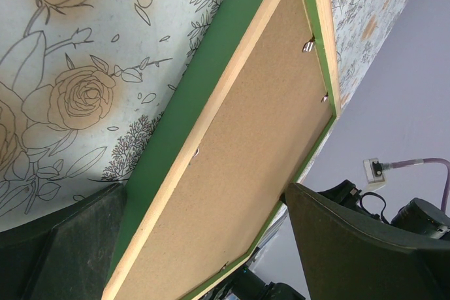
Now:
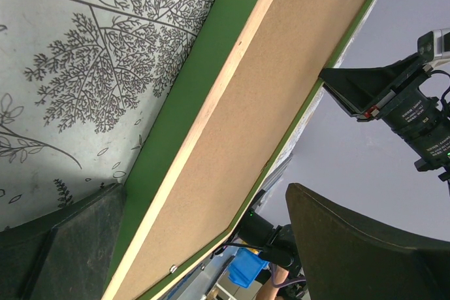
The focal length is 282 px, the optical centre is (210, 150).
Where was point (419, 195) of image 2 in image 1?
hidden
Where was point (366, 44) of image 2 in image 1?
[351, 118]
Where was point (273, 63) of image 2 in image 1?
[255, 165]
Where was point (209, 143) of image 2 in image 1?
[203, 227]
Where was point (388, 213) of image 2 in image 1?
hidden
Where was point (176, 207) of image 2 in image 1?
[176, 273]
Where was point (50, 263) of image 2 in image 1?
on the gripper
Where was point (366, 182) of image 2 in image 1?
hidden
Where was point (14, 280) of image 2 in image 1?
on the gripper
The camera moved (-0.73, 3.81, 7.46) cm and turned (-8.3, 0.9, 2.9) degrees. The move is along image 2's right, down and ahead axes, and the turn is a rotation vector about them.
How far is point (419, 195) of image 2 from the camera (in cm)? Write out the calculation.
Match in image 1: hidden, so can't triangulate
Depth by eye ≈ 68.2 cm
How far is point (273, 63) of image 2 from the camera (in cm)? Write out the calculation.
Match in image 1: (255, 165)
Lens distortion: small
Without the rotation = (255, 165) rotated by (8.3, -0.9, -2.9) degrees = (250, 122)
Shift in y = 122 − 63 = 59 px
Pixels from centre = 122 − 150 = -28 px
Depth = (focal length × move down − pixels from centre × move ahead) ÷ shift = (282 × 3.81 − (-28) × 7.46) ÷ 59 = (1074.42 − (-208.88)) ÷ 59 = 1283.3 ÷ 59 = 21.8 cm
